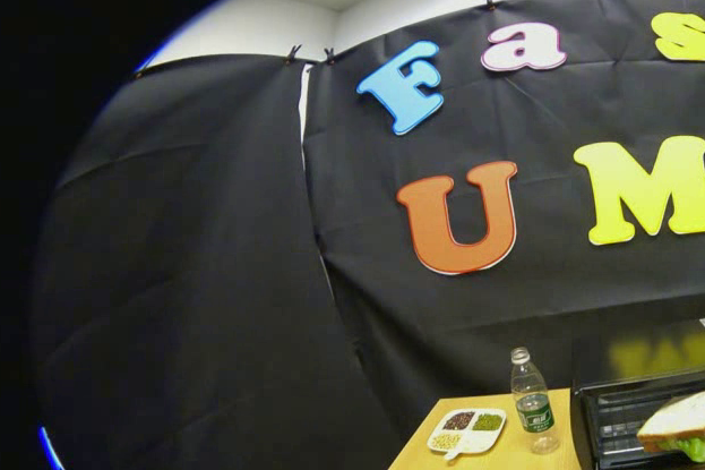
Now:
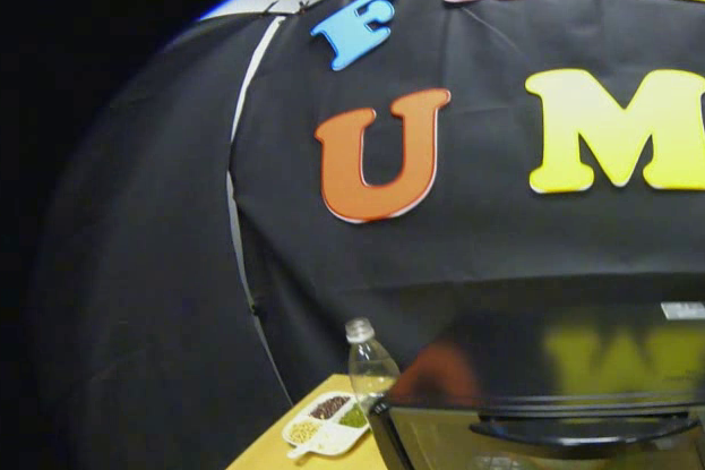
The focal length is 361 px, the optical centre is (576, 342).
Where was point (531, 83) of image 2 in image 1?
[578, 155]
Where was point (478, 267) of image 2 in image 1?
[558, 303]
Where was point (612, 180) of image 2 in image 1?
[648, 231]
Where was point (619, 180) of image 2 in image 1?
[652, 231]
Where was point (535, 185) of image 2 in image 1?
[593, 239]
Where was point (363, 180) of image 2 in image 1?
[453, 240]
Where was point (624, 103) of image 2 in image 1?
[648, 169]
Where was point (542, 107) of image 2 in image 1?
[589, 176]
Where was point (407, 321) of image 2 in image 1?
[502, 350]
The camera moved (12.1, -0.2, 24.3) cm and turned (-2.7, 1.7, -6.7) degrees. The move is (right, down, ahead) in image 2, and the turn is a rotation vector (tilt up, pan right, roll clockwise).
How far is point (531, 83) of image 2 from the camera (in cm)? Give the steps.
Match in image 1: (578, 155)
Lens distortion: too large to triangulate
Depth ≈ 48.2 cm
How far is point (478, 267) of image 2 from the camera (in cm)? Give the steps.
Match in image 1: (558, 303)
Lens distortion: too large to triangulate
Depth ≈ 60.6 cm
